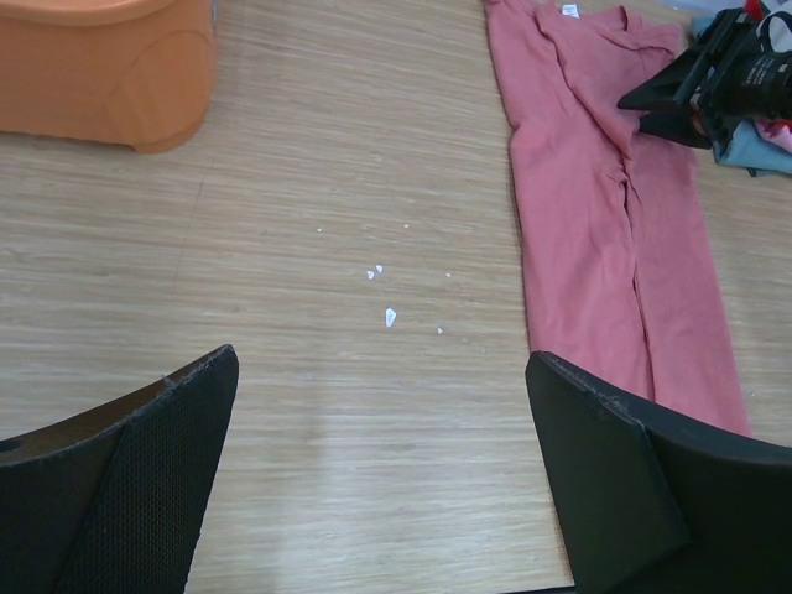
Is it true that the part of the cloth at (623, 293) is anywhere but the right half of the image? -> No
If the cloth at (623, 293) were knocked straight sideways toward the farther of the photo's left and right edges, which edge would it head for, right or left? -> Left
